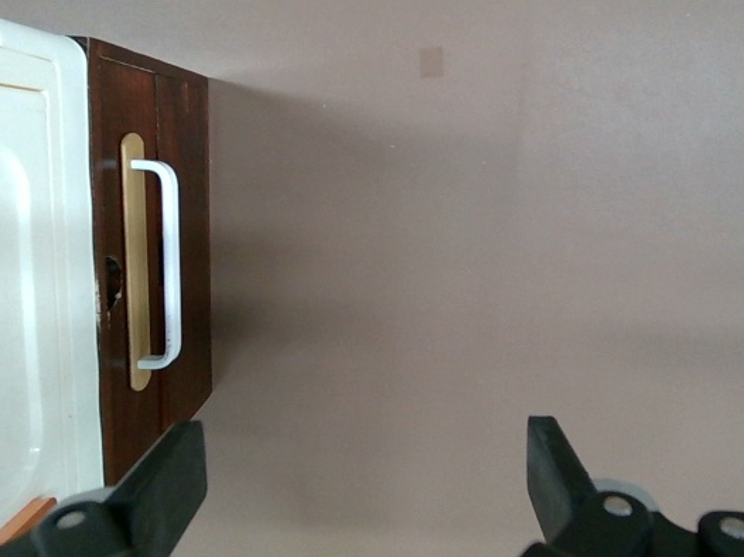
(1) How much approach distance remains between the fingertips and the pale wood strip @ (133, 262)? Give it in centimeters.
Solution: Something like 26 centimeters.
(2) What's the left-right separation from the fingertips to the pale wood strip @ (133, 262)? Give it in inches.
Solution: Estimate: 8 inches left.
